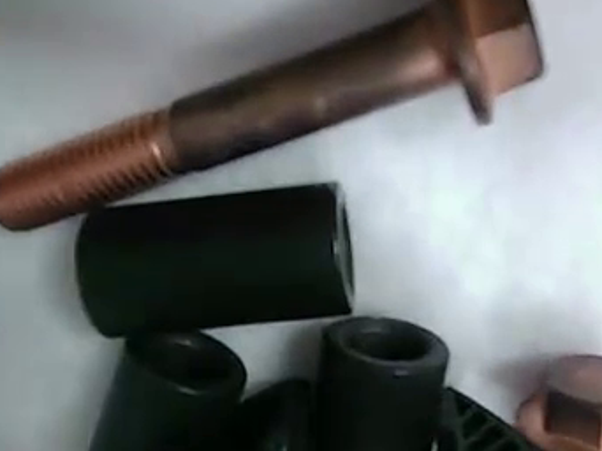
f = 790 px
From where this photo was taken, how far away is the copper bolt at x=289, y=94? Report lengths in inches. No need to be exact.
5 in or so.
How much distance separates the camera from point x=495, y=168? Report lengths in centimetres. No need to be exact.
The camera is 12 cm from point x=495, y=168.
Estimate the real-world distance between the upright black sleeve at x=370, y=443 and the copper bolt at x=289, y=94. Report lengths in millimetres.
54 mm
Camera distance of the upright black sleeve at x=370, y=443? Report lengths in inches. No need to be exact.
The camera is 5 in from the upright black sleeve at x=370, y=443.
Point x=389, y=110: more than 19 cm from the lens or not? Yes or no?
No
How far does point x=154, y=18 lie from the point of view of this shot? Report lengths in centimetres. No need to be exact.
Looks like 12 cm.
